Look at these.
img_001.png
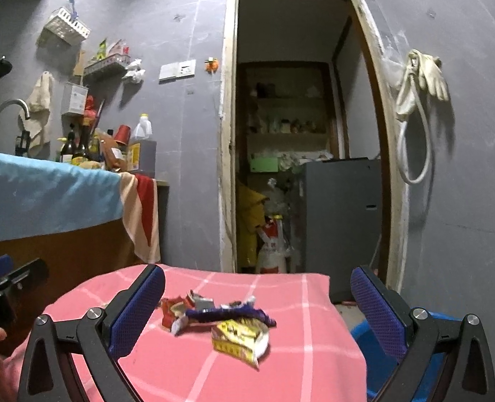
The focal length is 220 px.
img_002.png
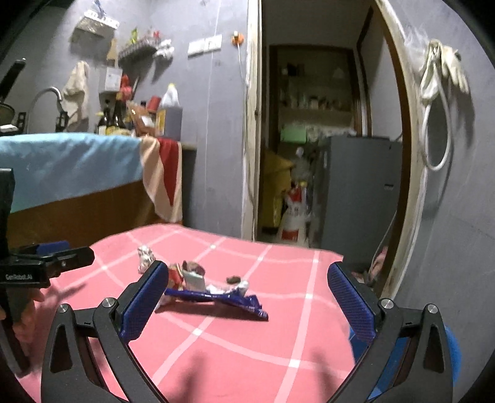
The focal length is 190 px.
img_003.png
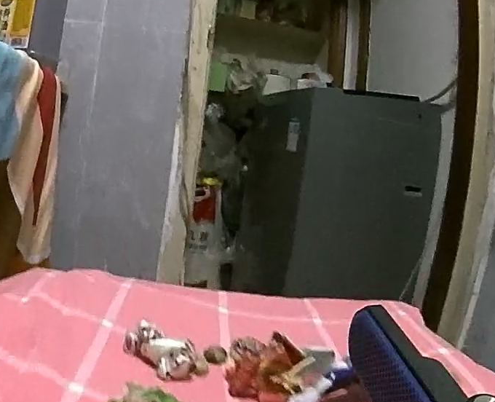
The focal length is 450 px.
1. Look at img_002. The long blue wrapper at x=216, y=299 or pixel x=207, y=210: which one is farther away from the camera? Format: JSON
{"answer": "pixel x=207, y=210"}
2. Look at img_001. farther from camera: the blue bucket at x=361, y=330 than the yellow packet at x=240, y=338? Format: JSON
{"answer": true}
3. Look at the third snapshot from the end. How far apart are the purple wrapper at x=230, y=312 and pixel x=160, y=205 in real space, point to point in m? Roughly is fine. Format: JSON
{"answer_m": 0.68}
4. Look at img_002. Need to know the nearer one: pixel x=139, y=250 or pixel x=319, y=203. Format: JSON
{"answer": "pixel x=139, y=250"}
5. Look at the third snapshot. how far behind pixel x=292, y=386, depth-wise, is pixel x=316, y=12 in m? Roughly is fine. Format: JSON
{"answer_m": 1.82}
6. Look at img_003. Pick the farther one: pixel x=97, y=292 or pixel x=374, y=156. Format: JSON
{"answer": "pixel x=374, y=156"}
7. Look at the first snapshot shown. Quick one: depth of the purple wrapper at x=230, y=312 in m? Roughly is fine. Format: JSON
{"answer_m": 0.26}
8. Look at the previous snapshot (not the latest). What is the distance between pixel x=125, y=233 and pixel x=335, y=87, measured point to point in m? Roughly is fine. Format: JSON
{"answer_m": 2.15}
